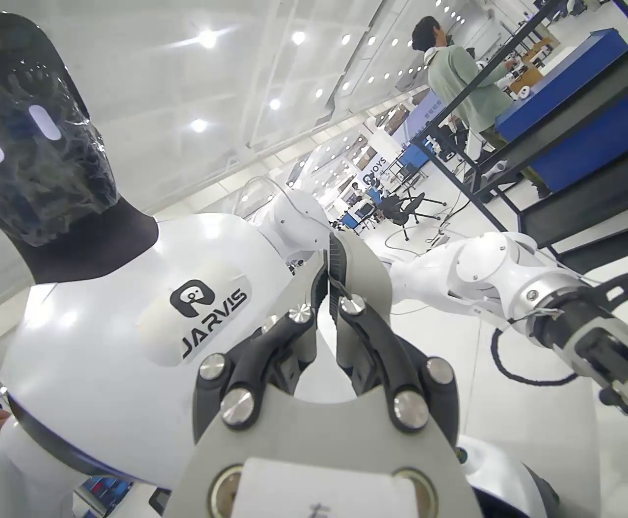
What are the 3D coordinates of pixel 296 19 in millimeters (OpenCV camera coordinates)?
(-387, -3602, 3506)

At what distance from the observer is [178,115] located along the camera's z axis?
3394mm

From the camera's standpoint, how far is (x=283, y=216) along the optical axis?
401 millimetres

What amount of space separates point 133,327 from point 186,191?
4.966 m

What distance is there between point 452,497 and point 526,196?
2993 mm

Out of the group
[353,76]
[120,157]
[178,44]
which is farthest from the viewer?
[353,76]

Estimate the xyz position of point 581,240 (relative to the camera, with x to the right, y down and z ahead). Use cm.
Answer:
(143.3, -4.5, 122.2)

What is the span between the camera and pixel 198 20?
267.3 cm

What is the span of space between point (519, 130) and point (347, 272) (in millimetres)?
1646

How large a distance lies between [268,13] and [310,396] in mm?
4637

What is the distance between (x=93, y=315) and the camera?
0.186 metres

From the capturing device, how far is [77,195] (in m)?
0.224

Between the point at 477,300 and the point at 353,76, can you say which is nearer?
the point at 477,300

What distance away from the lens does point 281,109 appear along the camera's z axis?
189.91 inches

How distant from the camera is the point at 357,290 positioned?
0.340ft

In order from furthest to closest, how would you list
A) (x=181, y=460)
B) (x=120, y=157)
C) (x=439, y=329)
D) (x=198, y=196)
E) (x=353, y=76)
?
(x=353, y=76) > (x=198, y=196) > (x=120, y=157) > (x=439, y=329) > (x=181, y=460)

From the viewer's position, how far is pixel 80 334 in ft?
0.581

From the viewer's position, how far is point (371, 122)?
6.193m

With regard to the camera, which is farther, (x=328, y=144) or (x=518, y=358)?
(x=328, y=144)

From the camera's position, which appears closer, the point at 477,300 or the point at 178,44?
the point at 477,300

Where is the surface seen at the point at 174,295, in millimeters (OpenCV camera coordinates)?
(-129, 42, 203)

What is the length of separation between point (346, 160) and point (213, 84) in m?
3.548

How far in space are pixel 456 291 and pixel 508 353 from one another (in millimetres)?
1075
